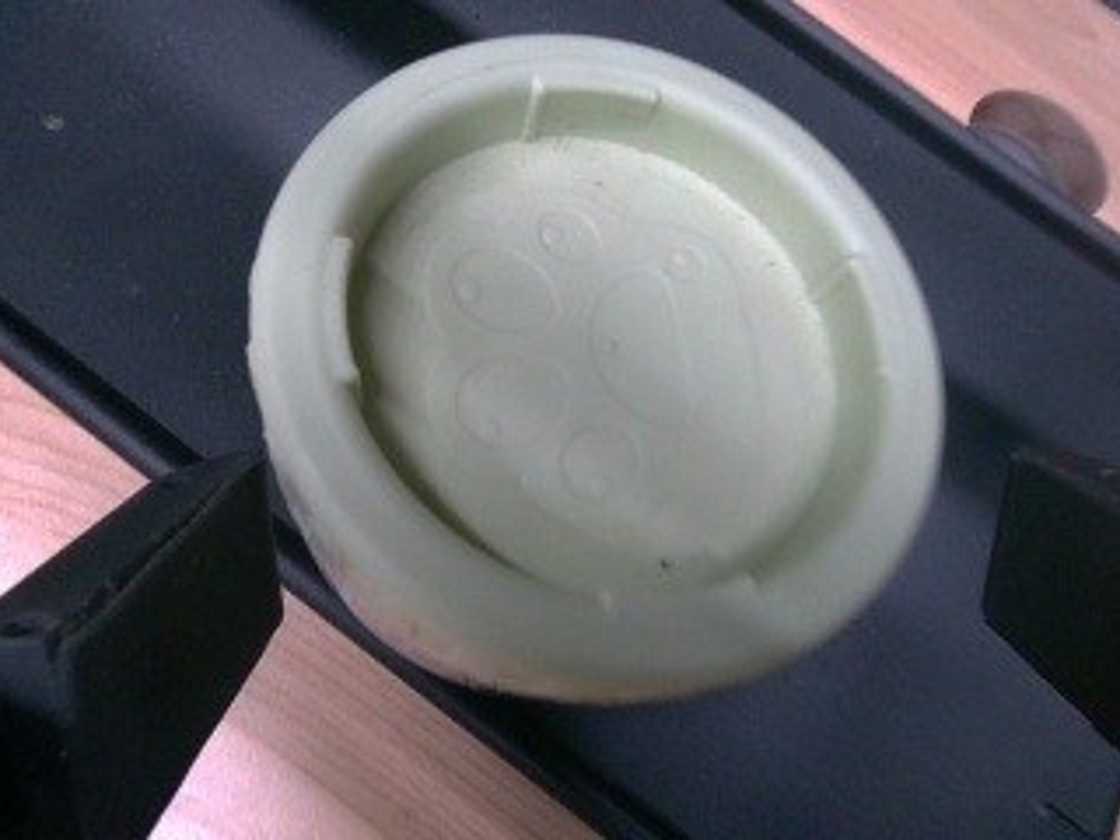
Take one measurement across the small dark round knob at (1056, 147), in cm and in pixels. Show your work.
Actual size ≈ 4.9 cm
Edge pixels: (984, 98), (1108, 183)
Apparent size = sqrt((1108 - 984)^2 + (183 - 98)^2) = 150 px
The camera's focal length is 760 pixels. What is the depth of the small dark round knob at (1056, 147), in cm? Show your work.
Distance from the camera = focal length * actual size / apparent size = 760 * 4.9 / 150 = 24.8 cm
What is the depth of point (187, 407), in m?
0.143
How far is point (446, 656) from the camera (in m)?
0.078
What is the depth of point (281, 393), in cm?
7.4
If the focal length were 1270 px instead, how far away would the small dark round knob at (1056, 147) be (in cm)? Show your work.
Distance from the camera = focal length * actual size / apparent size = 1270 * 4.9 / 150 = 41.5 cm
